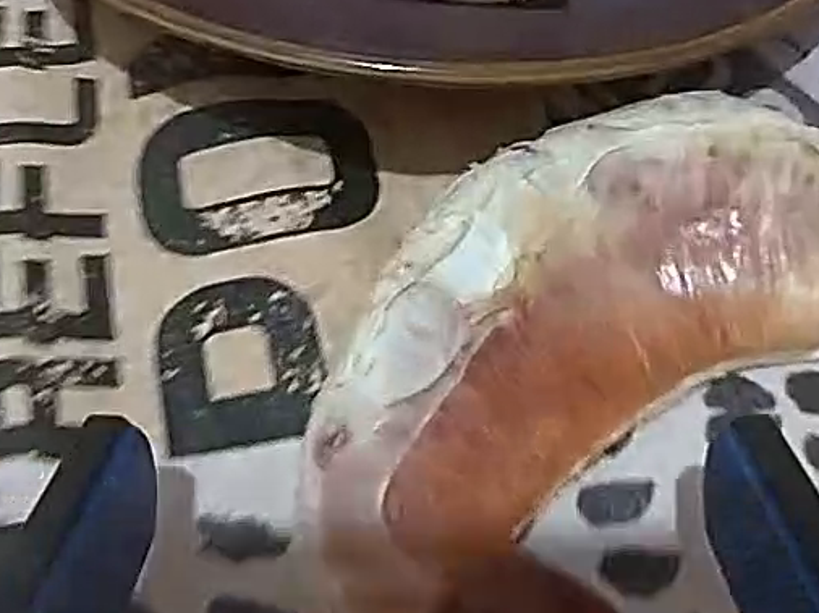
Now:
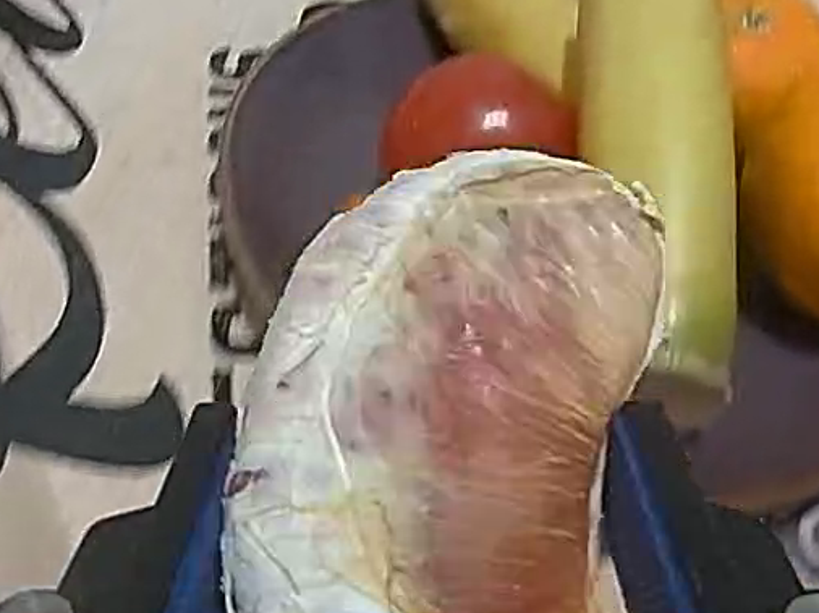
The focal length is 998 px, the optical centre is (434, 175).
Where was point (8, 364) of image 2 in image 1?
out of view
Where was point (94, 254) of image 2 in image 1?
out of view
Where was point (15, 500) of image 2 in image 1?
out of view
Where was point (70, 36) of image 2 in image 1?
out of view
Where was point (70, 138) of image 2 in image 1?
out of view
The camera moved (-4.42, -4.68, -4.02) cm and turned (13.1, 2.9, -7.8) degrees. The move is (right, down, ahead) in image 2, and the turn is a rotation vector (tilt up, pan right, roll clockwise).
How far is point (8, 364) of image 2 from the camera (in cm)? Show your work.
Same point in image 1: out of view, so can't triangulate
Depth ~ 20.8 cm
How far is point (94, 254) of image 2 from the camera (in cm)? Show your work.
Same point in image 1: out of view, so can't triangulate
Depth ~ 23.5 cm
